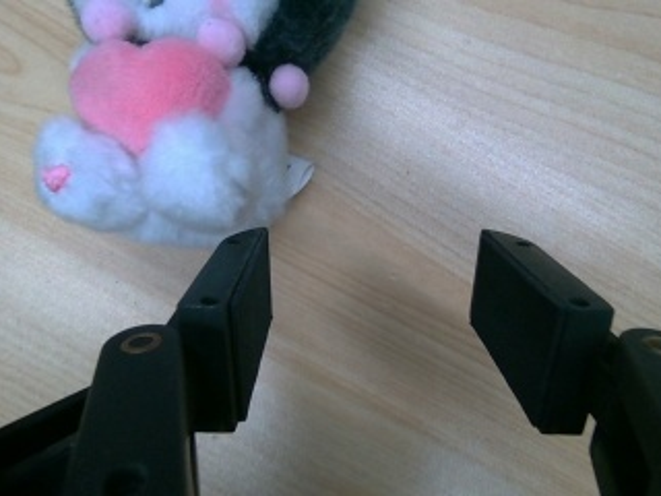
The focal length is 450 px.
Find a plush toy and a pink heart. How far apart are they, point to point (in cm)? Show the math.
Plush toy: pixel (168, 170), depth ≈ 8.5 cm
Pink heart: pixel (137, 85), depth ≈ 8.7 cm
Difference in the image plane ≈ 1.8 cm
Depth difference = 8.7 − 8.5 = 0.2 cm
Straight-line distance = √(difference in the image plane² + depth difference²) = √(1.8² + 0.2²) = 1.8 cm
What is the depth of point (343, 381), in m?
0.134
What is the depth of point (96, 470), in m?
0.046
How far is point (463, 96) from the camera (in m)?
0.139
